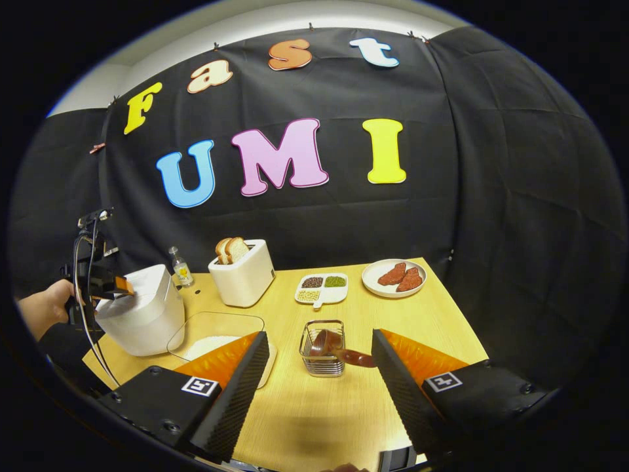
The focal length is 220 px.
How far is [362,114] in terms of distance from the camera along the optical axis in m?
0.687

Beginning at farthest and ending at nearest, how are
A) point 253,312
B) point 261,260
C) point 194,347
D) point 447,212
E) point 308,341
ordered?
1. point 447,212
2. point 261,260
3. point 253,312
4. point 194,347
5. point 308,341

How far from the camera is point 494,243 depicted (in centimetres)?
58.9

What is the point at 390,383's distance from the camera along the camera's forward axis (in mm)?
85

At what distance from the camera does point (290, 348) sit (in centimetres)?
39.9

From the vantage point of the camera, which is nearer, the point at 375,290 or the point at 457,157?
the point at 375,290

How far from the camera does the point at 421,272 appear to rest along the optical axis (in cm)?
56.2

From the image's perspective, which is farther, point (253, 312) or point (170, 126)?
point (170, 126)

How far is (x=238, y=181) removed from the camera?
782 millimetres

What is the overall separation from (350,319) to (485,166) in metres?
0.810

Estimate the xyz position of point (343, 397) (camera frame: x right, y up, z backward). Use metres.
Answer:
(0.049, -0.312, -0.253)

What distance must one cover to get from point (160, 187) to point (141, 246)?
390 millimetres

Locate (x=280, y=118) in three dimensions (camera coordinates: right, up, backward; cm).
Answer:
(-13.4, 52.3, -70.1)

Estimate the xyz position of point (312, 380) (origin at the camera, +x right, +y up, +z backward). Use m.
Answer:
(-0.006, -0.304, -0.303)

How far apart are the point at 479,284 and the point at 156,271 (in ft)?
3.988

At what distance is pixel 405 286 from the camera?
0.523m

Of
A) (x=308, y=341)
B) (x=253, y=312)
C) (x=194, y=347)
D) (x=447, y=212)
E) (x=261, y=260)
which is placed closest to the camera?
(x=308, y=341)

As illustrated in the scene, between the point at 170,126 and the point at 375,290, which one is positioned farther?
the point at 170,126

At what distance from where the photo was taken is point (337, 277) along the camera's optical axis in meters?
0.656

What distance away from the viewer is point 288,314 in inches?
20.69

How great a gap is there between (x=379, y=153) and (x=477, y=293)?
78.6 centimetres

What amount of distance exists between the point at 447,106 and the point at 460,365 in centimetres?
109.4

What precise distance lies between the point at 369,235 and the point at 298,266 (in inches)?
13.08
